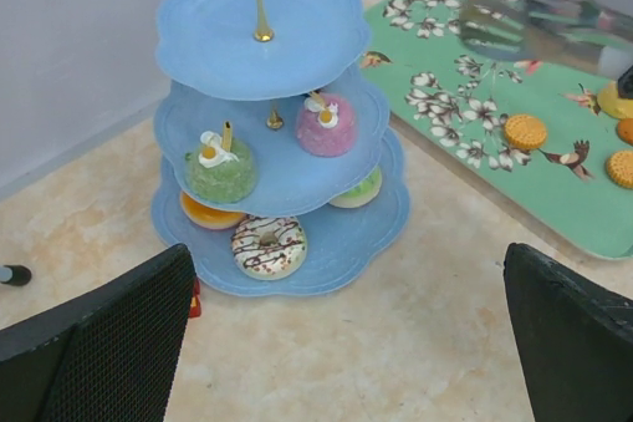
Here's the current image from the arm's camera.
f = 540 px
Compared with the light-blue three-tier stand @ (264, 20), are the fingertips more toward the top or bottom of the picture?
Bottom
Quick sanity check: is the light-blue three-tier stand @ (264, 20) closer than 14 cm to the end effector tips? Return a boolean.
False
